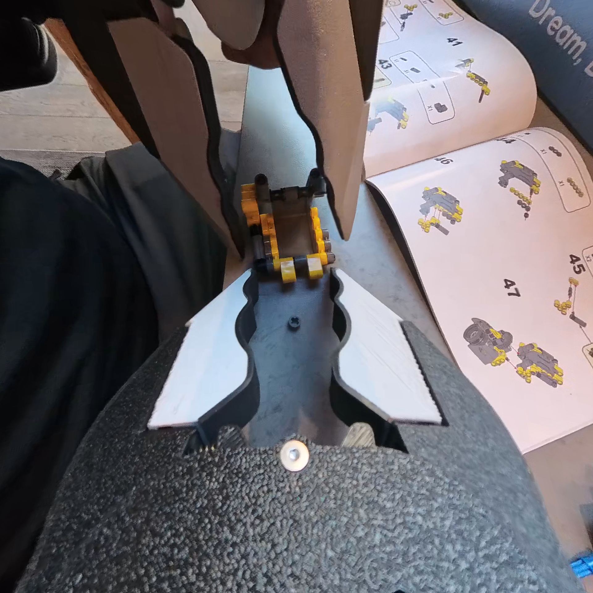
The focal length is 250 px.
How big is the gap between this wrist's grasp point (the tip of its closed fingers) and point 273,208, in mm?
44

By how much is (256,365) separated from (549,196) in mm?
207

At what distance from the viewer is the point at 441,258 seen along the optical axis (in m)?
0.149

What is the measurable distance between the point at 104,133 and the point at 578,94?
1.413 m

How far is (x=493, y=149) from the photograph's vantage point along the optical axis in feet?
0.536

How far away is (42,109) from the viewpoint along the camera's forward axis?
1.059 m

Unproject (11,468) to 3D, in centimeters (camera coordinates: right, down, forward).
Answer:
(-15.3, 9.2, 13.3)

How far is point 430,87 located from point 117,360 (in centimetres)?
29.4

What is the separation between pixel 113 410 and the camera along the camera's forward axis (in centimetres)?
6.4

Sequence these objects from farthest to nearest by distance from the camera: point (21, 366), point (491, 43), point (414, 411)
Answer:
point (491, 43) → point (21, 366) → point (414, 411)

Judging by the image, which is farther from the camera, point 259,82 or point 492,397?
point 259,82

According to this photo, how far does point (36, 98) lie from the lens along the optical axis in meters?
1.074

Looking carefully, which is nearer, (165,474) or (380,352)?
(165,474)

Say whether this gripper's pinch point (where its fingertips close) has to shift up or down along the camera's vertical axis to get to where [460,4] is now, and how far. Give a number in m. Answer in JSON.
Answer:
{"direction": "up", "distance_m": 0.230}

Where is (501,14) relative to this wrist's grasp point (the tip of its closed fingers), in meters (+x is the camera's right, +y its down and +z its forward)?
(0.153, -0.196, 0.032)

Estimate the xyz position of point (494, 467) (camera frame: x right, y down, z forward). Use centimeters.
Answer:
(4.3, 3.7, 5.4)

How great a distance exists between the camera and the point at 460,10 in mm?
197

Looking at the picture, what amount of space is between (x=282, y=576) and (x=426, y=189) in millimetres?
180

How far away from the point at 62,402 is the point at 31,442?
2.2cm

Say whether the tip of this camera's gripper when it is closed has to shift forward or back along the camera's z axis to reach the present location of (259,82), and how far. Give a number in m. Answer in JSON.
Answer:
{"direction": "forward", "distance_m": 0.038}

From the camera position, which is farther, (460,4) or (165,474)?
(460,4)

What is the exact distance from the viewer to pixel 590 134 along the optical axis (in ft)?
0.564

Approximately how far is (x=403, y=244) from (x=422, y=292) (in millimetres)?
33

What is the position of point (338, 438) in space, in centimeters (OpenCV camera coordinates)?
(2.3, 7.6, 13.4)

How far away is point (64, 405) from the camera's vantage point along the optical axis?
0.508 ft

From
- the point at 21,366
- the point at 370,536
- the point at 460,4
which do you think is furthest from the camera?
the point at 460,4

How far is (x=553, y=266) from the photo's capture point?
152 millimetres
